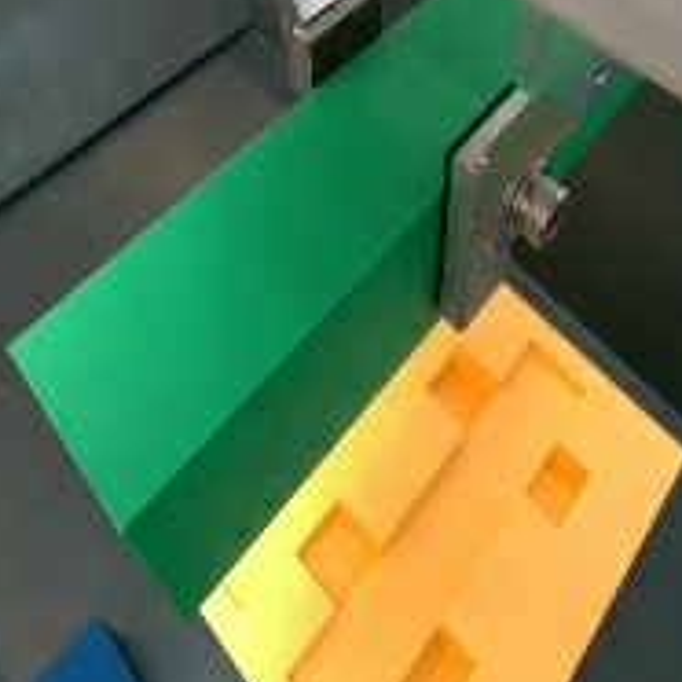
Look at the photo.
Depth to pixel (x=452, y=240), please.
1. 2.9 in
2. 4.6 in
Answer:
2
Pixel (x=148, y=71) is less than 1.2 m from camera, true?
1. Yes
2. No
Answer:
1
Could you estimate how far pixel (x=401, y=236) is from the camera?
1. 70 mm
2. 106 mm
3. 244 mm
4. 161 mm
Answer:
2
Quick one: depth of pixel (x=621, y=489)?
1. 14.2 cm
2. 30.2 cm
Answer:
2
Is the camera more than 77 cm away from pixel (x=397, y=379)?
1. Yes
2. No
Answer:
2
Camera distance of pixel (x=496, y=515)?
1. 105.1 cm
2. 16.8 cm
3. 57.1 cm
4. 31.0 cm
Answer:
4
